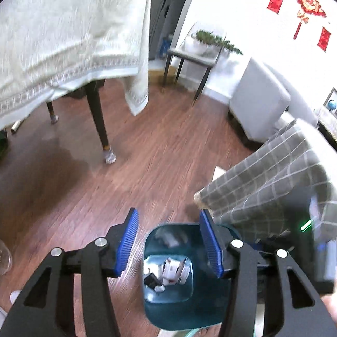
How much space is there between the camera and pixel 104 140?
623 millimetres

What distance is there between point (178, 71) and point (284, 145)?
1573mm

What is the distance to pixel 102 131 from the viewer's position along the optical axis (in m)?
0.584

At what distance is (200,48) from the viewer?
1068mm

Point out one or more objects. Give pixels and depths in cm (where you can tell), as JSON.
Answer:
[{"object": "long pale cloth", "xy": [40, 52]}, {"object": "dark teal trash bin", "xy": [212, 308]}, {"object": "side chair", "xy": [191, 59], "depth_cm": 106.4}]

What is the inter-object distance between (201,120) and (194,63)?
0.795m

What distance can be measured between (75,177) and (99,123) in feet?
0.879

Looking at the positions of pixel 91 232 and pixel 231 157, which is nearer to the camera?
pixel 91 232

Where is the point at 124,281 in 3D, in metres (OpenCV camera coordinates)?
(-0.147, 0.380, 0.424)

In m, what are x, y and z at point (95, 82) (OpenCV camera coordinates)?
(-0.237, -0.282, 0.429)

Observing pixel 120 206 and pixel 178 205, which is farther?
pixel 178 205

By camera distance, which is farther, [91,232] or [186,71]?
[186,71]

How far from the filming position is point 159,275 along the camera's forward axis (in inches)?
17.37

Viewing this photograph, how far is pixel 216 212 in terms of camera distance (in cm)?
50.0

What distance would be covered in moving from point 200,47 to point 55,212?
1.510 metres

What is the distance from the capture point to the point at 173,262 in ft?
1.591

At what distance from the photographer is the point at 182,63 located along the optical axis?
4.631 ft

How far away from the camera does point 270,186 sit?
0.889 ft
